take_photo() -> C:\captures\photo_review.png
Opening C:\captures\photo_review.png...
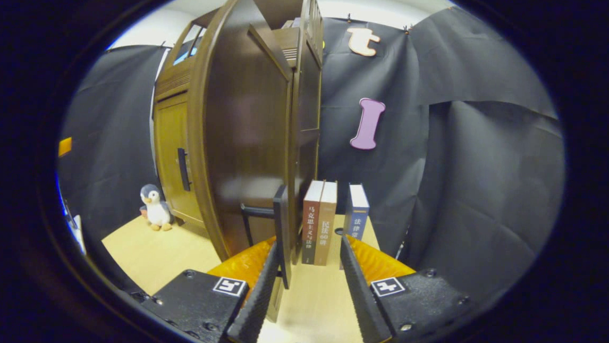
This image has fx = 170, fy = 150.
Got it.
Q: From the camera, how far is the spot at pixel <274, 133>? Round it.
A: 24 centimeters.
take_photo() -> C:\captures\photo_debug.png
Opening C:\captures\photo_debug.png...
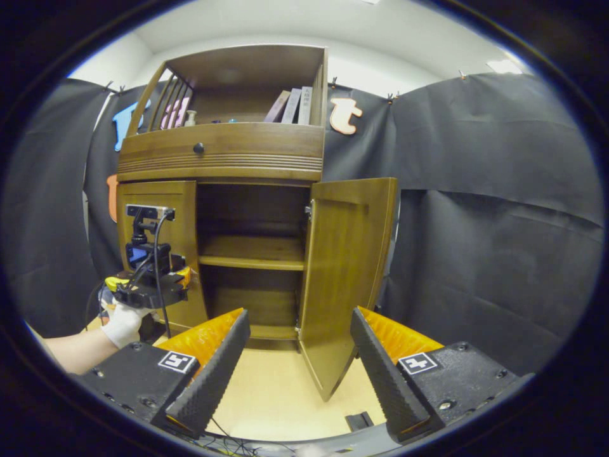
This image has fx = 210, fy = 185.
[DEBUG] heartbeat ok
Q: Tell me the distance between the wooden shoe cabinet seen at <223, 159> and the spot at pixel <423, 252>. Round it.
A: 93 centimeters.
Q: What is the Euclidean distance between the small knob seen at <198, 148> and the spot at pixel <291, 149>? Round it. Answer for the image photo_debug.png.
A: 21 centimeters.
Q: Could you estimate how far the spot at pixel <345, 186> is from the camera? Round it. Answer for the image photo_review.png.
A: 93 centimeters.
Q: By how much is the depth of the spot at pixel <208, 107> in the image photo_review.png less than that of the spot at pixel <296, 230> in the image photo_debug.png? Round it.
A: 79 centimeters.
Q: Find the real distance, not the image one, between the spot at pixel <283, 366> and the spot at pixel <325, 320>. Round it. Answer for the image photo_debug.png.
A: 35 centimeters.
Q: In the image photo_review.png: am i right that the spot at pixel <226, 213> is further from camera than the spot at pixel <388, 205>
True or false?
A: False.
